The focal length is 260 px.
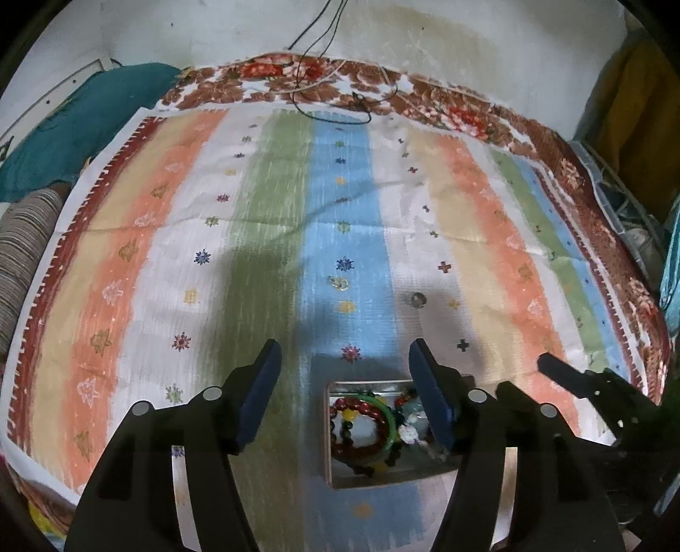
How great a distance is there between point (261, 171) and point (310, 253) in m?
0.189

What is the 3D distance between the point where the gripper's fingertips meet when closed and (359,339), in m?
0.156

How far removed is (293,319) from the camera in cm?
27.9

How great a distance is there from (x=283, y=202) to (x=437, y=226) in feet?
0.790

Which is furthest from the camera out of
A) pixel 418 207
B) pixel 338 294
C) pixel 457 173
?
pixel 457 173

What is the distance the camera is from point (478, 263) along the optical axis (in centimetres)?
36.9

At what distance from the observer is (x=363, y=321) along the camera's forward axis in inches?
11.59

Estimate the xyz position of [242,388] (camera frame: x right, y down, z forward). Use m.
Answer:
(-0.036, 0.038, 0.081)

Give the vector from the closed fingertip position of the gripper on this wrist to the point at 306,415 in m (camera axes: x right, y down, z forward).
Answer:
(-0.037, 0.095, 0.097)

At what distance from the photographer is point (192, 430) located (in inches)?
2.27

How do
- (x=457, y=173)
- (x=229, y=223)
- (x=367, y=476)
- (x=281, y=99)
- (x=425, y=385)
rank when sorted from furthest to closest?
(x=281, y=99) → (x=457, y=173) → (x=229, y=223) → (x=367, y=476) → (x=425, y=385)

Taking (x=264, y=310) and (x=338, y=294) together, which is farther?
(x=338, y=294)

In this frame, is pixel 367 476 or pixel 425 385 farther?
pixel 367 476

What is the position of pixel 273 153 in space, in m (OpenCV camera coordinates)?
(-0.130, -0.233, 0.426)

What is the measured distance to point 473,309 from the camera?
0.323 m

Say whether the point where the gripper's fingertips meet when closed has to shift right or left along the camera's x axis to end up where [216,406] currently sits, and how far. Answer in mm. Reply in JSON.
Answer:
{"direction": "left", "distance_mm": 41}

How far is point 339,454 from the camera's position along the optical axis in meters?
0.210

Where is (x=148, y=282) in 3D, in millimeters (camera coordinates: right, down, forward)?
(-245, 2, 261)

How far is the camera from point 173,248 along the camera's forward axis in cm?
29.2

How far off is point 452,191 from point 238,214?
38.6 centimetres

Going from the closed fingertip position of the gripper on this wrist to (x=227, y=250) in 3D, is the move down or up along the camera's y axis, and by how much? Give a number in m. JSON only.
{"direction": "up", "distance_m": 0.073}

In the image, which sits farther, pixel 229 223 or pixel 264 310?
pixel 229 223

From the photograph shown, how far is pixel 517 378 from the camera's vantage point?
10.96 inches

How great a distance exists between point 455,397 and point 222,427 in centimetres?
7.6

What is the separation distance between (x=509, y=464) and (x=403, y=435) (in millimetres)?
158

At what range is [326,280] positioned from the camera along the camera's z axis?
1.030ft

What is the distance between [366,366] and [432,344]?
0.281 feet
